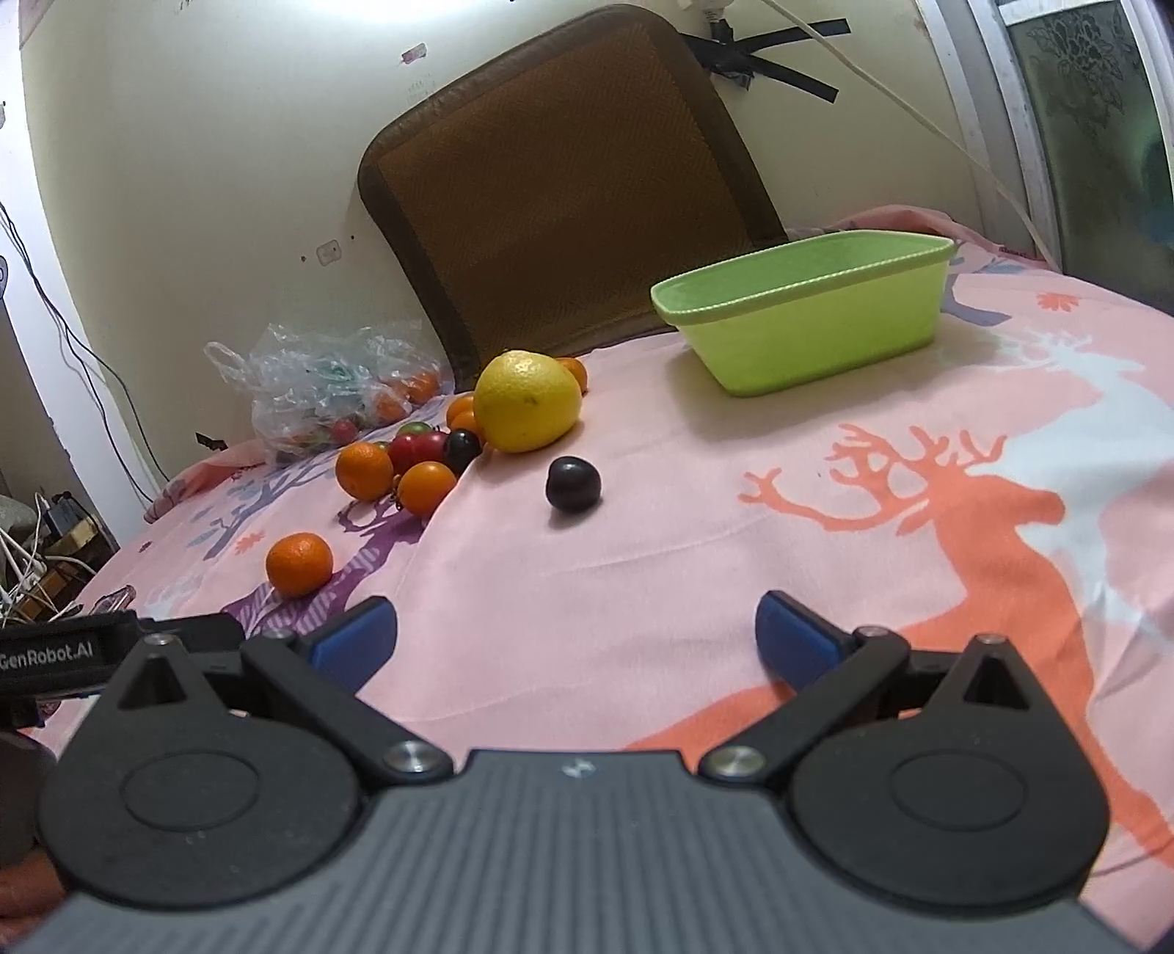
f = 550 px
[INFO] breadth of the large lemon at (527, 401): 6.2 centimeters
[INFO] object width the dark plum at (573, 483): 2.4 centimeters
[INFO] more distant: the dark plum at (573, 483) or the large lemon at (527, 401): The large lemon
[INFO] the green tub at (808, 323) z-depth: 23.7 centimeters
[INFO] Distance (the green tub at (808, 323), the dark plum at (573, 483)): 13.5 centimeters
